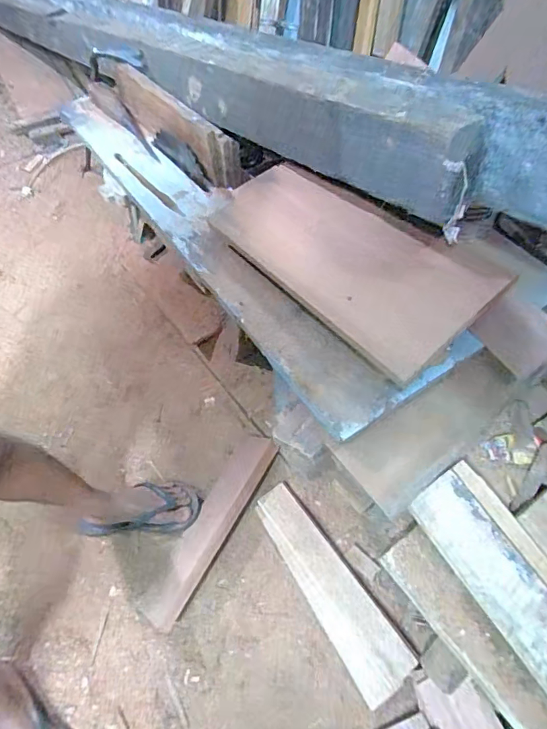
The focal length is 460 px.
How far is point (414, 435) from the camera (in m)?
0.662
